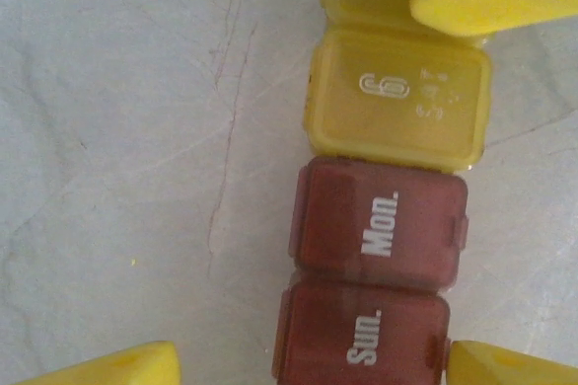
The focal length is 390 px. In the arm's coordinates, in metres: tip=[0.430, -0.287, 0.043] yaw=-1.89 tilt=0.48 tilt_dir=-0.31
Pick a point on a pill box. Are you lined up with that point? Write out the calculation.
Pill box: at (373, 223)
Going straight down, the gripper lands at: (313, 362)
Offset right in the picture ≈ 0.013 m
Offset up in the picture ≈ 0.033 m
Picture right, in the arm's axes = (cos(yaw), sin(yaw)) = (cos(-1.89), sin(-1.89)) = (-0.314, -0.949)
Picture up, in the arm's axes = (-sin(yaw), cos(yaw)) = (0.949, -0.314)
Move = offset right * picture right + offset up * picture up = 0.013 * (-0.314, -0.949) + 0.033 * (0.949, -0.314) = (0.027, -0.023) m
Goal = tip + move = (0.430, -0.287) + (0.027, -0.023) = (0.457, -0.310) m
Distance to move = sqrt(0.027^2 + (-0.023)^2) = 0.035 m
Lined up (within 0.02 m)? 0.035 >= 0.02, so no
